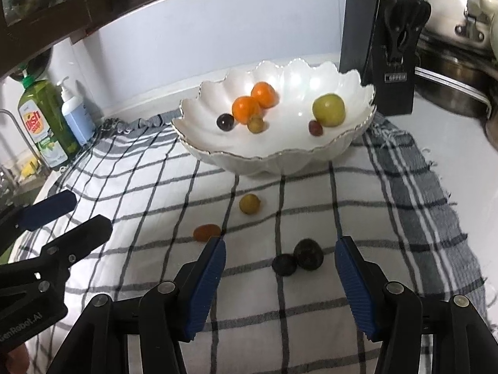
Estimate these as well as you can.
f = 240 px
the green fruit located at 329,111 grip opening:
1.8 inches
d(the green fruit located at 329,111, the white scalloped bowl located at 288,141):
2.8 inches
